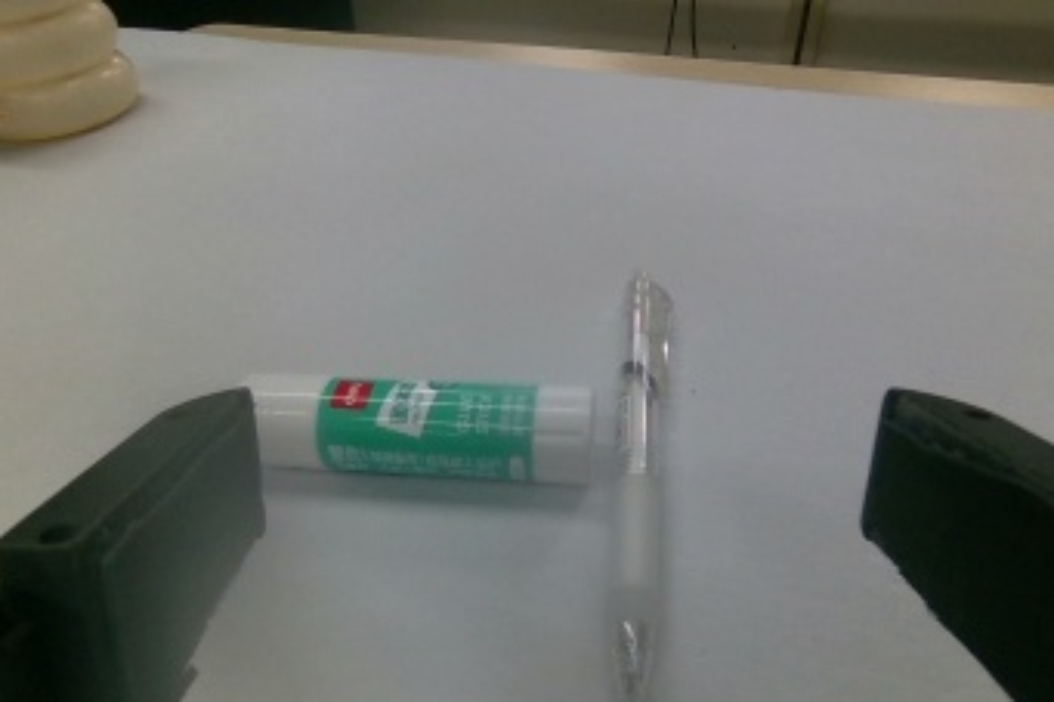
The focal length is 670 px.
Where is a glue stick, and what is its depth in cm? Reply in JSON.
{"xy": [418, 425], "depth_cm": 17.0}
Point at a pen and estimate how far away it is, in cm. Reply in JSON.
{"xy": [641, 477], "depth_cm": 17.6}
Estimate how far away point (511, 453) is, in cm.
16.8
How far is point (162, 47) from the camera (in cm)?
54.5
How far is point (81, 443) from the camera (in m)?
0.207
